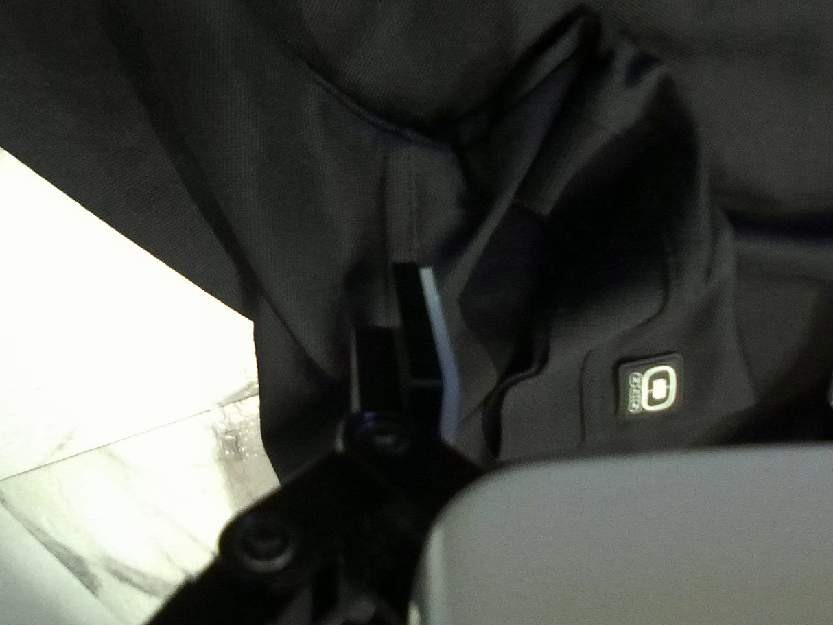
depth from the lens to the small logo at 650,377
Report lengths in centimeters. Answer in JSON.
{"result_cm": 24.4}
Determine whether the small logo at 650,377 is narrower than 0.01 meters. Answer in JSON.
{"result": false}
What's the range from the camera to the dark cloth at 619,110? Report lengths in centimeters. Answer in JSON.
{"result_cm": 18.9}
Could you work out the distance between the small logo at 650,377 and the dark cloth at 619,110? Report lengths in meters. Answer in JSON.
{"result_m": 0.097}
